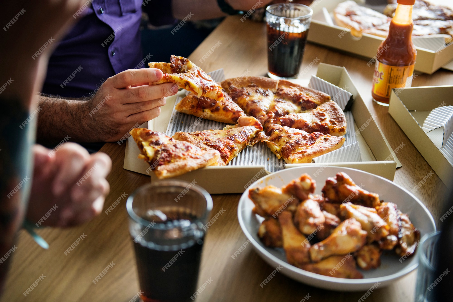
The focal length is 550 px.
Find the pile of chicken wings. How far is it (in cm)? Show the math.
Pixel: (331, 225)
Endpoints: (254, 210), (417, 241)
Apparent size = sqrt((417 - 254)^2 + (241 - 210)^2) = 166 px
True size: about 18.1 cm
Depth = focal length * true size / apparent size = 550 * 18.1 / 166 = 60.0 cm
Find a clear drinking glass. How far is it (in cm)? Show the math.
Pixel: (286, 38)
Endpoints: (281, 78), (291, 3)
Apparent size = sqrt((291 - 281)^2 + (78 - 3)^2) = 76 px
True size: about 14.2 cm
Depth = focal length * true size / apparent size = 550 * 14.2 / 76 = 102.8 cm
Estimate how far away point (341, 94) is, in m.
0.96
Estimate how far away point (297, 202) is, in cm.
61.0
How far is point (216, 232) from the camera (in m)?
0.69
